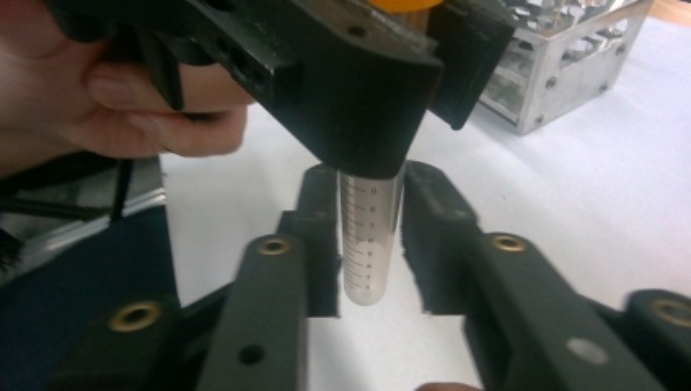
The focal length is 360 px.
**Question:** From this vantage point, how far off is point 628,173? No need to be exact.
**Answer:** 9 in

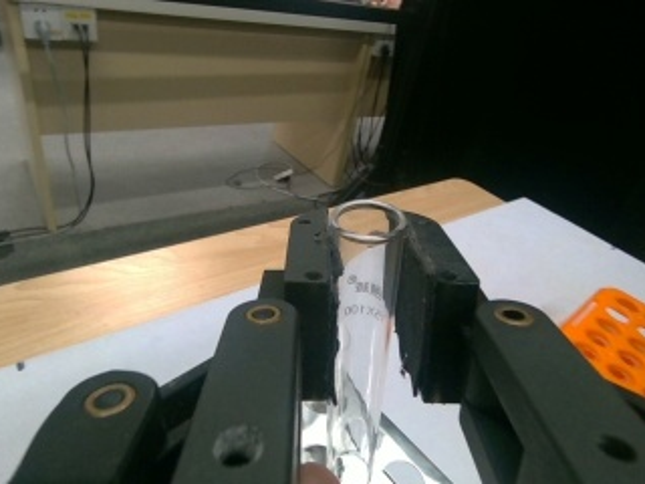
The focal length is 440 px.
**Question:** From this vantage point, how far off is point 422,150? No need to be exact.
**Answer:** 59 in

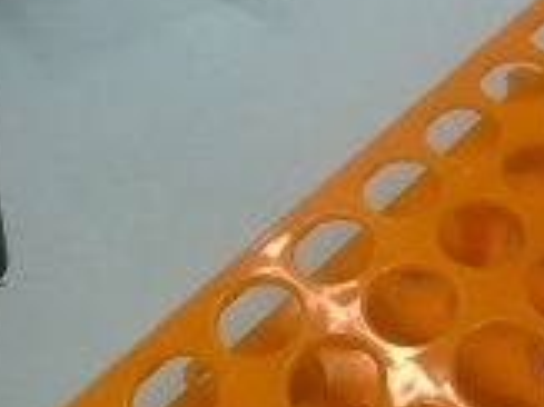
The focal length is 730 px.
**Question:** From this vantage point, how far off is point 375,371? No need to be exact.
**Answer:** 6 in

